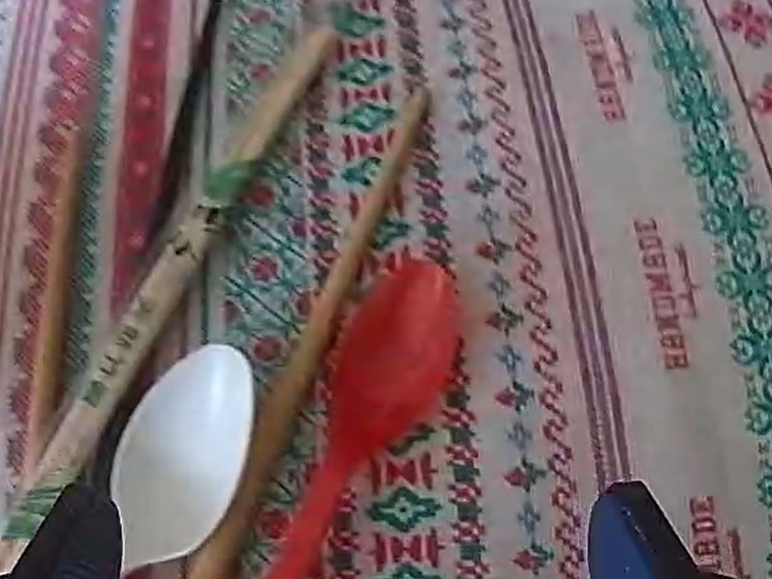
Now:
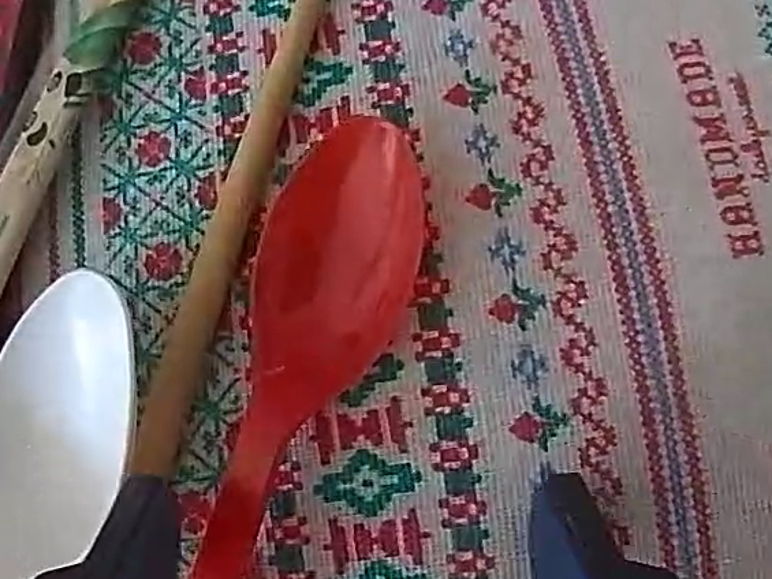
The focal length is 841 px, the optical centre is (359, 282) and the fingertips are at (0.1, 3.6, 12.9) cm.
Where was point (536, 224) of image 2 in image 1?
[531, 341]
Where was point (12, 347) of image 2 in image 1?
[155, 398]
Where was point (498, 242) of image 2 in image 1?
[504, 352]
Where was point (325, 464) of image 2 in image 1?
[375, 494]
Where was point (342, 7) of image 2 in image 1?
[407, 181]
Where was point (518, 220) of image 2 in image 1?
[519, 338]
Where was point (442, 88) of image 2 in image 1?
[474, 245]
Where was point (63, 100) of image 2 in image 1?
[203, 226]
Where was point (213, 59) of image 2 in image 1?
[313, 209]
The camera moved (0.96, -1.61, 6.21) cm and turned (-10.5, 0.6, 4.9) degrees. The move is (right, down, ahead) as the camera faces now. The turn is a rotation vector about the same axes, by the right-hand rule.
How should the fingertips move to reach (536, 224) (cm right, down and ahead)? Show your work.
Match in image 1: (531, 341)
Lens distortion: small
Corrected for the turn = (531, 341) rotated by (10.5, -0.6, -4.9) degrees = (521, 172)
Shift in y = 172 − 224 = -52 px
Pixels from centre = 172 − 282 = -110 px
Depth = (focal length × move down − pixels from centre × move ahead) / shift = (841 × (-1.61) − (-110) × 6.21) / (-52) = (-1354.01 − (-683.1)) / (-52) = -670.91 / (-52) = 12.9 cm
Right of the camera = (x − centre x) × depth / focal length = (536 − 359) × 12.9 / 841 = 2.7 cm
Down from the camera = (y − centre y) × depth / focal length = (224 − 282) × 12.9 / 841 = -0.9 cm
Offset = (right, down, depth) − fingertips = (2.7, -0.9, 12.9) − (0.1, 3.6, 12.9) = (2.6, -4.5, 0.0) cm
Between the fingers? no
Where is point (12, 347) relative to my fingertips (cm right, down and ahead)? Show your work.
Match in image 1: (155, 398)
Lens distortion: too large to triangulate
Depth ≈ 13.6 cm
Right of the camera ≈ -6.0 cm
Down from the camera ≈ 1.1 cm
Offset = (right, down, depth) − fingertips = (-6.0, 1.1, 13.6) − (0.1, 3.6, 12.9) = (-6.1, -2.5, 0.7) cm
Between the fingers? no
